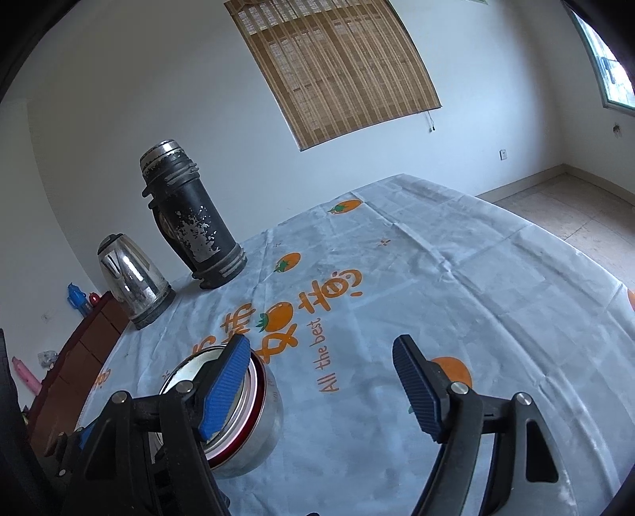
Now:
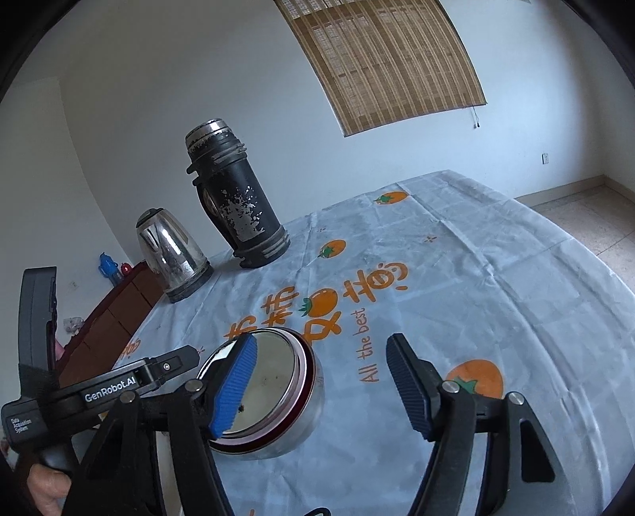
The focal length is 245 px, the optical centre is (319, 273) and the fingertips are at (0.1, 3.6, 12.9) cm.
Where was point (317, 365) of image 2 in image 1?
[269, 380]
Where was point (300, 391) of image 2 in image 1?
[251, 408]
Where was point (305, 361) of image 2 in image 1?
[256, 376]
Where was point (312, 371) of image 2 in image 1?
[263, 387]
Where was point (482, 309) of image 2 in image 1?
[442, 306]
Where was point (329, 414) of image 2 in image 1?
[293, 428]
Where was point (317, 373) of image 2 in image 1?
[270, 388]
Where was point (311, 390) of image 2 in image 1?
[262, 406]
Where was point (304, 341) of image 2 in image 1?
[257, 357]
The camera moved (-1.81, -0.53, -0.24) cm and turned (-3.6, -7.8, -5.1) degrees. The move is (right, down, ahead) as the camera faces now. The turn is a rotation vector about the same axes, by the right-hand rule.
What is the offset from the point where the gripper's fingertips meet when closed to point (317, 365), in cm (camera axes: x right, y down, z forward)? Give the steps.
Match in image 1: (269, 380)
Lens distortion: too large to triangulate
Depth by eye ≈ 17.8 cm
Right of the camera ≈ -0.2 cm
Down from the camera ≈ 7.1 cm
From the fingertips = (right, down, depth) - fingertips = (-0.2, 7.1, 17.8) - (0.1, 3.6, 12.9) = (-0.3, 3.5, 4.9) cm
Between the fingers? no
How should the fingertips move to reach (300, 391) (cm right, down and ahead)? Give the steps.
Match in image 1: (251, 408)
Lens distortion: too large to triangulate
Depth by eye ≈ 15.2 cm
Right of the camera ≈ -1.3 cm
Down from the camera ≈ 8.0 cm
From the fingertips = (right, down, depth) - fingertips = (-1.3, 8.0, 15.2) - (0.1, 3.6, 12.9) = (-1.4, 4.4, 2.3) cm
Between the fingers? no
